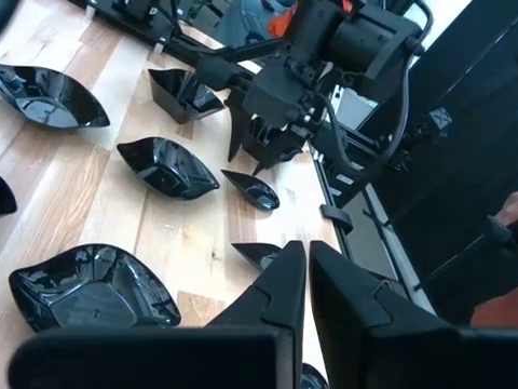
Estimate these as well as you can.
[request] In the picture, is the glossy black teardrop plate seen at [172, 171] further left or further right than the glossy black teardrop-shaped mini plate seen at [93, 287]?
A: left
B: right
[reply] B: right
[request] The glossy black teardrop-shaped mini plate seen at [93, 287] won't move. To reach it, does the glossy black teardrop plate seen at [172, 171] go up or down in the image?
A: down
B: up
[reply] A: down
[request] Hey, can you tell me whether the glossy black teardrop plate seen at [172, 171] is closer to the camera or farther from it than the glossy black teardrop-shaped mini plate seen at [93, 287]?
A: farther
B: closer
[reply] A: farther
